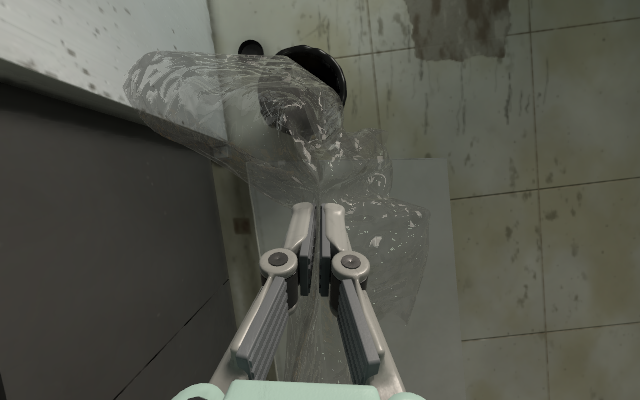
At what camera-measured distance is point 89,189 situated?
0.451 metres

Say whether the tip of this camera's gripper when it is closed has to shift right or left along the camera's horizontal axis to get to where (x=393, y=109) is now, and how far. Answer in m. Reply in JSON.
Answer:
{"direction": "right", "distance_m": 0.289}

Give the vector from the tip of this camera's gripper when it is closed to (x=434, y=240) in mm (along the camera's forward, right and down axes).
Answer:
(901, 466, 145)

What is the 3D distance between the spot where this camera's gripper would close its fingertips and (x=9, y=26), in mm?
477

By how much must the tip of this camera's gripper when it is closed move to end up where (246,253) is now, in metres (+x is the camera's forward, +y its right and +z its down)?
(0.919, -0.302, 0.202)

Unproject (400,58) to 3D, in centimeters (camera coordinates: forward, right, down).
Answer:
(98.2, 30.9, -54.4)

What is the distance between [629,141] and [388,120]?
0.942m

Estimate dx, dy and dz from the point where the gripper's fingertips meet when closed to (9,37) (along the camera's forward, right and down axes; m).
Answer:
(0.176, -0.376, -0.216)

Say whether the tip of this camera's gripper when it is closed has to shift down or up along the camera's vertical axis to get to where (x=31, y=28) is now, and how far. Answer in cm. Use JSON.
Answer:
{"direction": "up", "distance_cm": 24.5}

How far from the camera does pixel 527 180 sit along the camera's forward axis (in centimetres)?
101.4

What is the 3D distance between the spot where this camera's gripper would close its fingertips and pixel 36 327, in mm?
467

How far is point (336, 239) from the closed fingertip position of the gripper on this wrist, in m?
0.025

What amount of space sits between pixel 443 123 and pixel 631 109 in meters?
0.721

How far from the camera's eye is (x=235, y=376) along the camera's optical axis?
2.75 inches

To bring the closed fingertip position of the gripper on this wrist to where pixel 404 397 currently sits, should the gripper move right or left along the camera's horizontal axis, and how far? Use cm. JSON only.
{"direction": "right", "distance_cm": 2.1}

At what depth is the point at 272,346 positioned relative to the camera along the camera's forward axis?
86mm

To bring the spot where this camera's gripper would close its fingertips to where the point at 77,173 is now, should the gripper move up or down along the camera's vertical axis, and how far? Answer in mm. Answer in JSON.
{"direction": "up", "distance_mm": 64}

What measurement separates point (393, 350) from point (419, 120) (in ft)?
3.124

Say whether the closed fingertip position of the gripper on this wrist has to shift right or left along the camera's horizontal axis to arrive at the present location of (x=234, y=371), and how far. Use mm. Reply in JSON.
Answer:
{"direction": "left", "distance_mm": 22}

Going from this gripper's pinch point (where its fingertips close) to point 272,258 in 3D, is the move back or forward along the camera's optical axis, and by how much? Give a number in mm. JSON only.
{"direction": "back", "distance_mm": 36}
